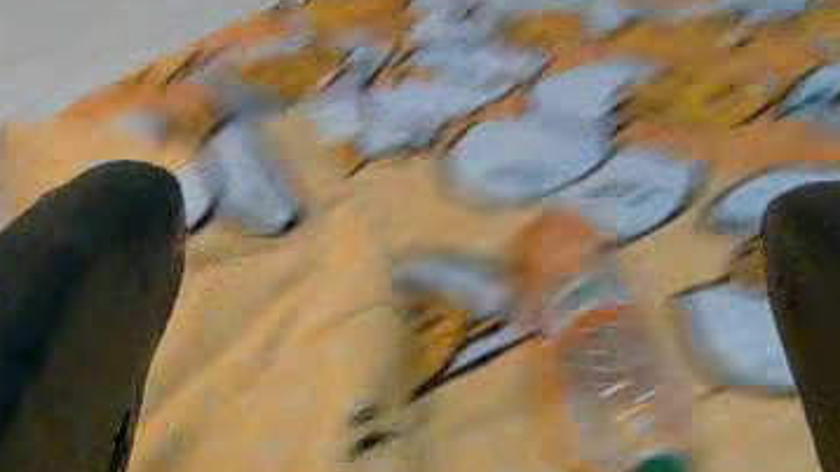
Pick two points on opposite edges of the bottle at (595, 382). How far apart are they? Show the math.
True size ≈ 5.5 cm
Opposite edges: (556, 403), (658, 350)
Apparent size = √((658 − 556)² + (403 − 350)²) = 115 px
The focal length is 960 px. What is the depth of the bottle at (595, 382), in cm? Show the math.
Distance = focal length × true size / apparent size = 960 × 5.5 / 115 = 45.9 cm
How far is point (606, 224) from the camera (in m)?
0.58
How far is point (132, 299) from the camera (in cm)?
8.9
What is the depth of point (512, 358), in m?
0.48
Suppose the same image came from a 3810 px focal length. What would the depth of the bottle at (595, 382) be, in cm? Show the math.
Distance = focal length × true size / apparent size = 3810 × 5.5 / 115 = 182.2 cm
